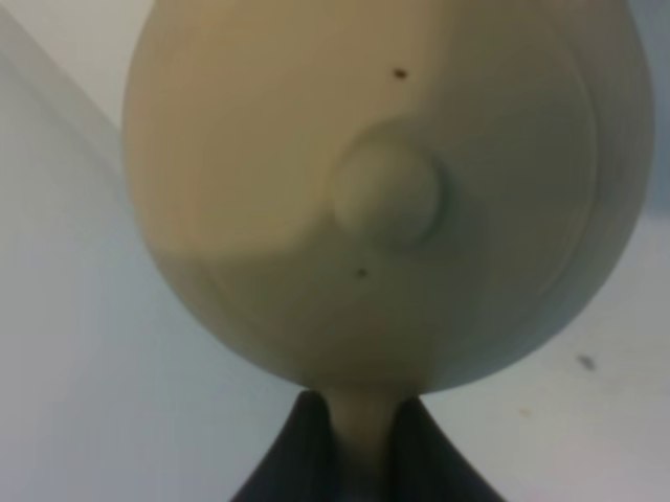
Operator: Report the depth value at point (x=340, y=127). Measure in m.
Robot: 0.095 meters
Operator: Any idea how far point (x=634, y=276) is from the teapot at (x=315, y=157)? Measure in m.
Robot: 0.134 meters
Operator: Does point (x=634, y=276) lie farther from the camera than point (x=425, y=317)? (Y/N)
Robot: Y
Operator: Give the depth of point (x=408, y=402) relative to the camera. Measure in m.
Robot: 0.112 meters
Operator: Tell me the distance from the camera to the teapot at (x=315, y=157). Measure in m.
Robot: 0.097 meters
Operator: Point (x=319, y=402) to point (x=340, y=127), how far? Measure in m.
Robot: 0.050 meters
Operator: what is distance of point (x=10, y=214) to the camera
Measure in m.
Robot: 0.390 meters
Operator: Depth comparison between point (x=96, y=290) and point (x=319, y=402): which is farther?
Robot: point (x=96, y=290)
